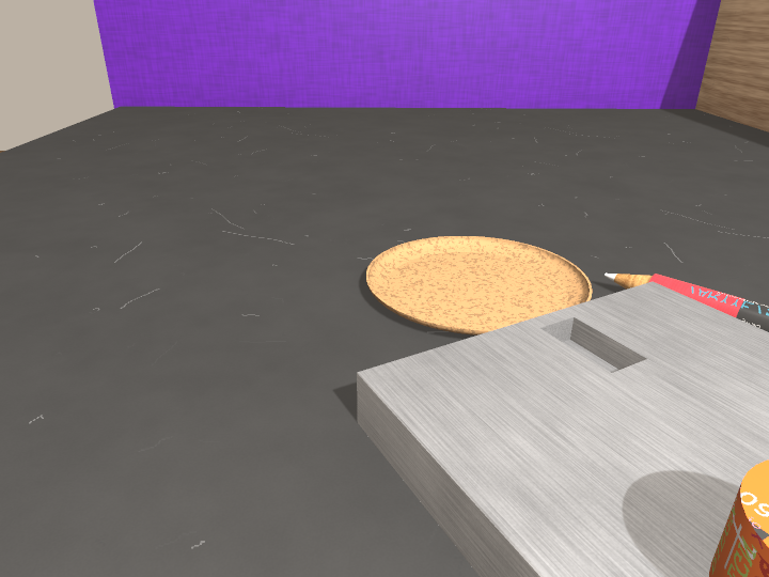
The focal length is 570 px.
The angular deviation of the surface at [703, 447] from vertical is 90 degrees.
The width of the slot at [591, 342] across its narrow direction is 2.2 cm.
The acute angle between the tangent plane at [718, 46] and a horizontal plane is 90 degrees.
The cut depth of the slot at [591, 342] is 1.2 cm.
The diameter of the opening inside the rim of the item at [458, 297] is 13.2 cm.
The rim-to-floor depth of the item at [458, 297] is 0.7 cm.
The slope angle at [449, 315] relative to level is 0 degrees.
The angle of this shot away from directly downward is 64 degrees.
